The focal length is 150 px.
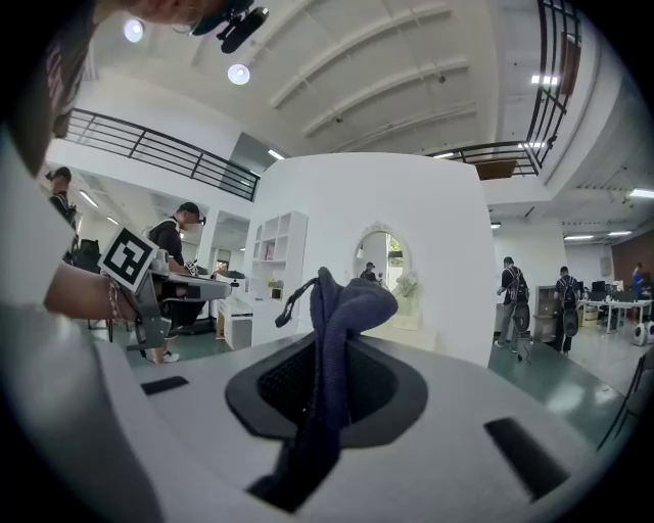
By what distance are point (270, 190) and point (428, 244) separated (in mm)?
3240

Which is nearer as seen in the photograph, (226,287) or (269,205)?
(226,287)

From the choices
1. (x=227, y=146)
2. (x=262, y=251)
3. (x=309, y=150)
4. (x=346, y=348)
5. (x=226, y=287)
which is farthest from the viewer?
(x=309, y=150)

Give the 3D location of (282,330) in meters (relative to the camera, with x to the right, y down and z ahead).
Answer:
(-0.536, 0.867, 1.635)

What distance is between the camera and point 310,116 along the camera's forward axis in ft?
14.117

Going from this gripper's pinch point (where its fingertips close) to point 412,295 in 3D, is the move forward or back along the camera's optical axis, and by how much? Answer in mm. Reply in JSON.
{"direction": "forward", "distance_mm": 889}

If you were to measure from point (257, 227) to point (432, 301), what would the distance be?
3305 millimetres

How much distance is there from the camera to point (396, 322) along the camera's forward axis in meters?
0.982

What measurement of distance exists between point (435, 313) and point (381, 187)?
1.213 meters

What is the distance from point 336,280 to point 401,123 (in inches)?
221.38

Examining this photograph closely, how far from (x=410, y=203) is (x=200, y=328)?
3.224 metres

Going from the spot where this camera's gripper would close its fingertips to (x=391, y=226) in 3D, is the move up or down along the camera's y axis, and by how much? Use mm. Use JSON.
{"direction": "up", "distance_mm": 310}

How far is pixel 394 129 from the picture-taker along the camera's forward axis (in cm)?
402.7

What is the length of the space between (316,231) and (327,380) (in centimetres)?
185.3

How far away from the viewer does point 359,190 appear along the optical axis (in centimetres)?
158.2

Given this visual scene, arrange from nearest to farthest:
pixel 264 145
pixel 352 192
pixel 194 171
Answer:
pixel 352 192 → pixel 194 171 → pixel 264 145

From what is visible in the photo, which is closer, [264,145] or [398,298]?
[398,298]

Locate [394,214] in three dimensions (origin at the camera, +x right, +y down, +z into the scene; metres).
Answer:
(0.585, -0.369, 1.276)

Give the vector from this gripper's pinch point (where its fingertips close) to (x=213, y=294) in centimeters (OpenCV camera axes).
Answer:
(-16.8, 0.6, 9.0)

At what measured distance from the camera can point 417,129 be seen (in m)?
3.903

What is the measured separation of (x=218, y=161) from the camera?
3059mm

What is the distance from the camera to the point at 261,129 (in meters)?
3.998

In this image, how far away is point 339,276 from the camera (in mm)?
1524

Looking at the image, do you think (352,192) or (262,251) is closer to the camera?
(352,192)

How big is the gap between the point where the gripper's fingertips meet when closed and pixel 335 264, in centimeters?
148.7

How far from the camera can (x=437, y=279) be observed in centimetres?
97.7

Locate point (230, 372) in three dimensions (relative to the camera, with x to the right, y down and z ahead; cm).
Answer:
(-4.2, 5.0, 5.0)
